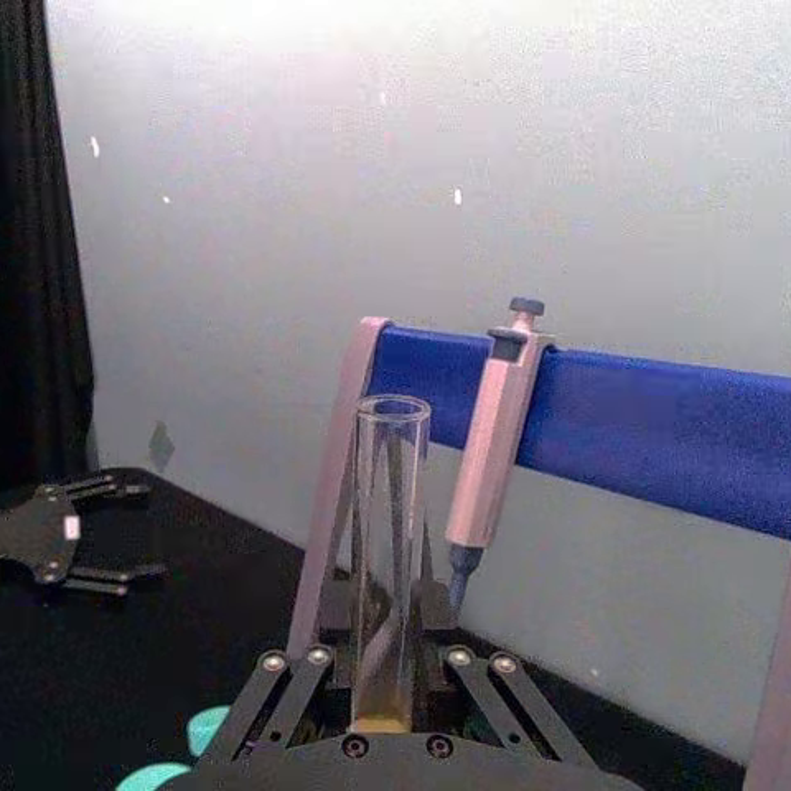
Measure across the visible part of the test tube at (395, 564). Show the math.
Actual span ≈ 1.4 cm
Edges: (353, 562), (421, 566)
Apparent span = √((421 - 353)² + (566 - 562)²) = 68 px
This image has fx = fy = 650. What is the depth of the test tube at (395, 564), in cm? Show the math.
Depth = focal length × actual span / apparent span = 650 × 1.4 / 68 = 13.4 cm
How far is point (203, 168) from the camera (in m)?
0.724
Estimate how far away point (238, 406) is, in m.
0.754
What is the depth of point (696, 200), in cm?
38.7
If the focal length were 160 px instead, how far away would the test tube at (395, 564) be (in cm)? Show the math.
Depth = focal length × actual span / apparent span = 160 × 1.4 / 68 = 3.3 cm
